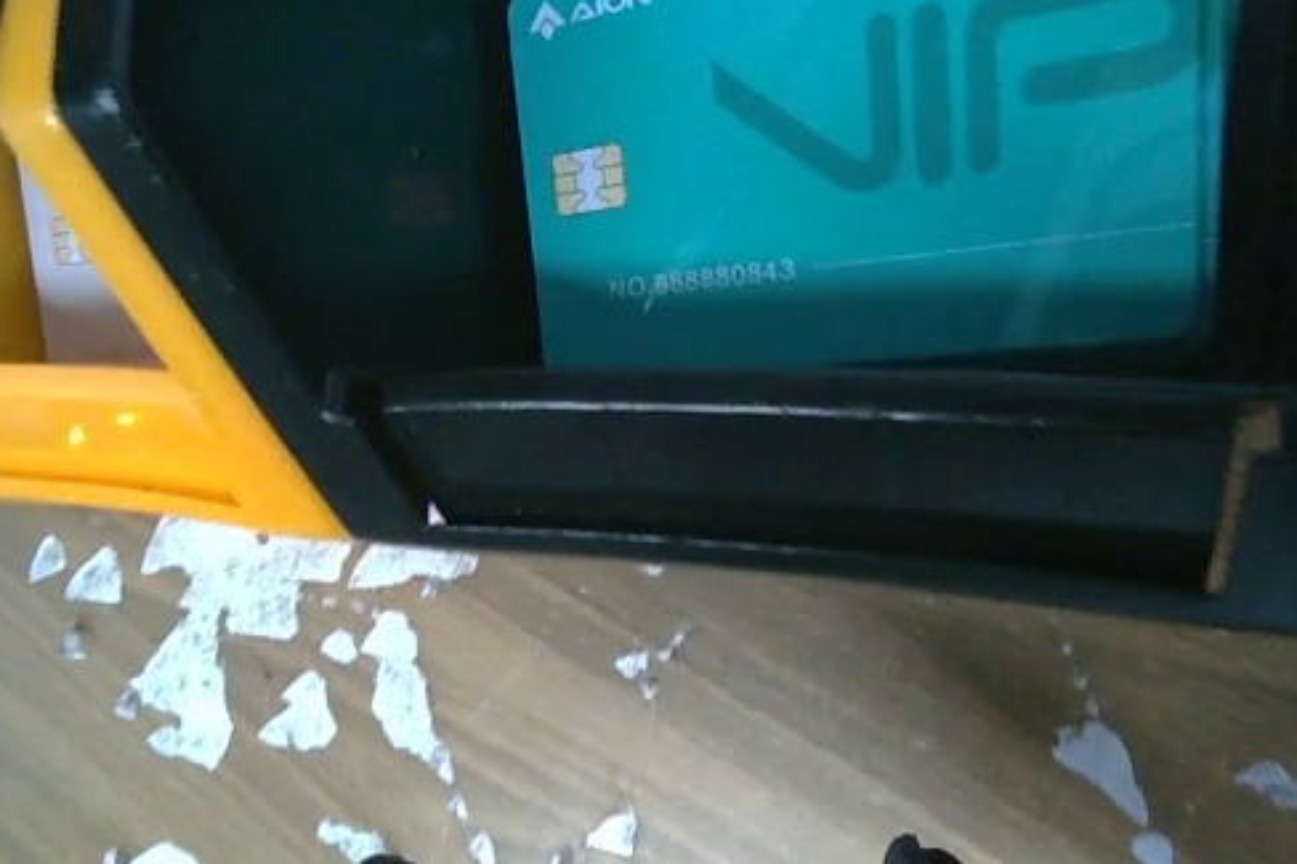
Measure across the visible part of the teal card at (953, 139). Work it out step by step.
True size: about 8.8 cm
Opposite edges: (522, 139), (1218, 139)
Size in the image = 1218 - 522 = 696 px
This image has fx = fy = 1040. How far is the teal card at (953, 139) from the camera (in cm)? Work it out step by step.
Depth = focal length * true size / size in the image = 1040 * 8.8 / 696 = 13.1 cm
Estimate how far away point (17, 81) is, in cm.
10.1
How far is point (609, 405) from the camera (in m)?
0.111
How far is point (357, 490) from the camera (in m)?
0.133
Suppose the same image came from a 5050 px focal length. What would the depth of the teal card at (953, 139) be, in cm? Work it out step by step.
Depth = focal length * true size / size in the image = 5050 * 8.8 / 696 = 63.9 cm
